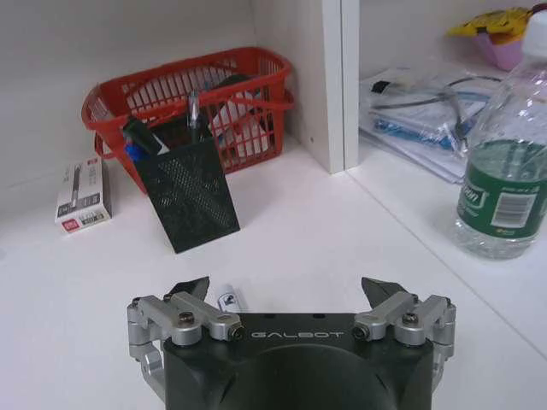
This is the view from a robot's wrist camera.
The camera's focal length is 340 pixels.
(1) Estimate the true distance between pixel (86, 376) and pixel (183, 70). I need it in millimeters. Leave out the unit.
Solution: 418
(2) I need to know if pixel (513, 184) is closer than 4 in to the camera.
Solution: No.
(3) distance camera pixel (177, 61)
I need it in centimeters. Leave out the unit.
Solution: 49.4
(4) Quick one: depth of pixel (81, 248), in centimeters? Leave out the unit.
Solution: 37.4
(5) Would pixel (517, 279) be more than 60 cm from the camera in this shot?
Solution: No.
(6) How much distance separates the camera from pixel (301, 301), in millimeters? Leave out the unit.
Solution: 278
